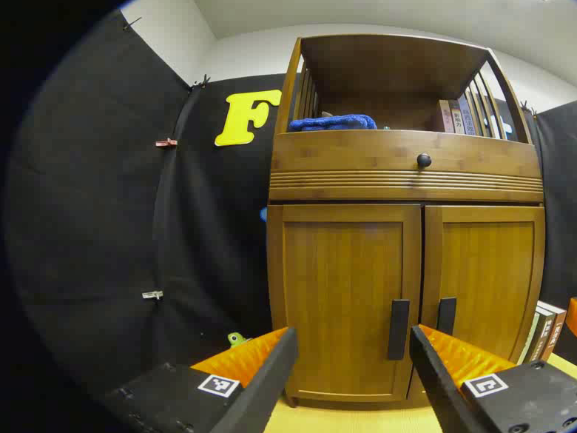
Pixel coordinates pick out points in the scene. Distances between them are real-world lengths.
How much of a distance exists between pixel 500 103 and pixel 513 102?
0.779m

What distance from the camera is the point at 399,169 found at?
374 millimetres

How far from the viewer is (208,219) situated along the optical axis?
0.943 metres

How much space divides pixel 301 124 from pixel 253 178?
1.529 feet

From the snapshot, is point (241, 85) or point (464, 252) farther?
point (241, 85)

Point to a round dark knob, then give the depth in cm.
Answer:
[423, 160], 34.4 cm

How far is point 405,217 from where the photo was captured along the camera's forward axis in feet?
1.214

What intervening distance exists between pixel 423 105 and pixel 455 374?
0.983 meters

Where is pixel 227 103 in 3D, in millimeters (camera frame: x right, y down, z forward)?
(-328, -599, 997)

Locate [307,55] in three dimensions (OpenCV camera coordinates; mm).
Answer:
(15, -577, 594)

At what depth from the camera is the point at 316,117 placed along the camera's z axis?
0.800 m

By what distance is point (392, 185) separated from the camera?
0.376 meters

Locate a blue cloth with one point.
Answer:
[333, 122]

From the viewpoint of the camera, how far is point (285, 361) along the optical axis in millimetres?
116

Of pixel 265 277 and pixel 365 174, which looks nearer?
pixel 365 174

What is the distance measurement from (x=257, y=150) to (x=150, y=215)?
54.7cm

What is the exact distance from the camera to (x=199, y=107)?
1012mm

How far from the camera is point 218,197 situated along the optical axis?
0.944 metres

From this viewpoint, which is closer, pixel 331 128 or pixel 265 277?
pixel 331 128

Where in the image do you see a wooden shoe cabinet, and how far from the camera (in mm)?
(406, 186), 368 mm
